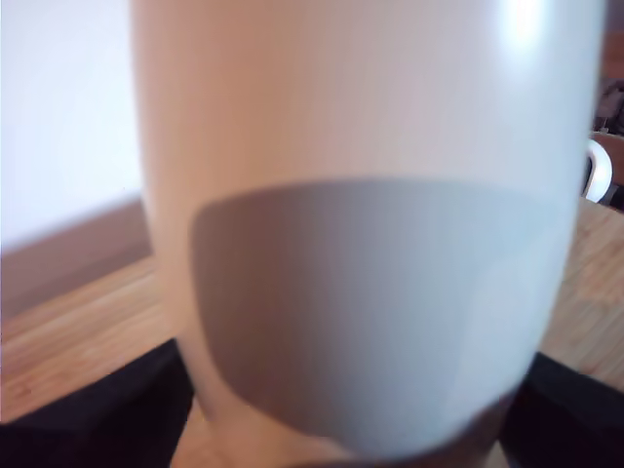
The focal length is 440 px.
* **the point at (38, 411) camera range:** 85 mm
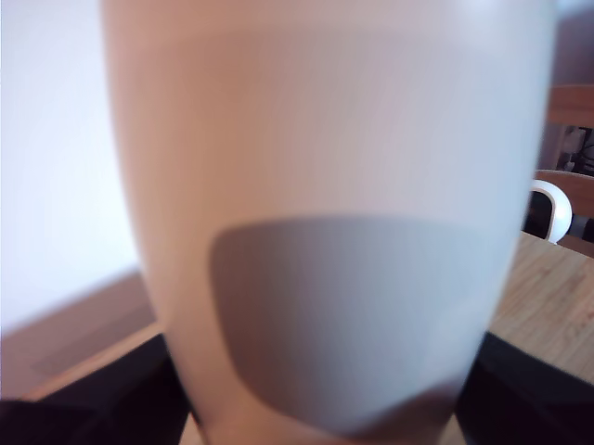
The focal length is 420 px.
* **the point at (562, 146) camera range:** 1228 mm
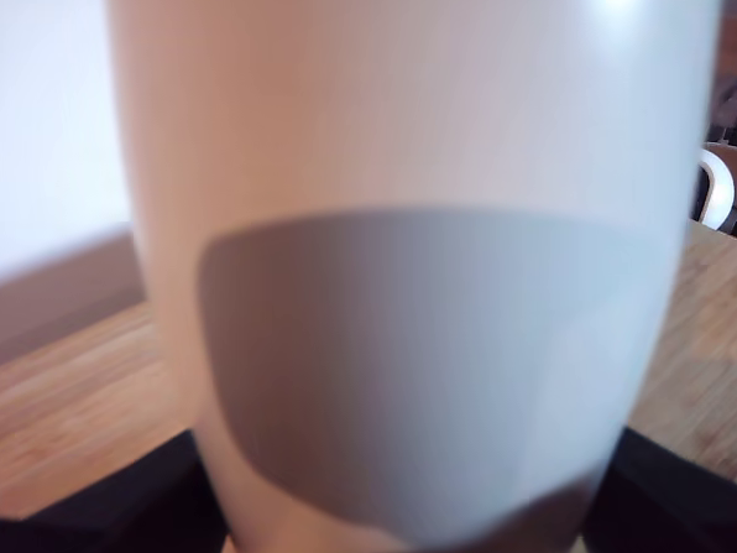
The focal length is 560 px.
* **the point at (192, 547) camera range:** 99 mm
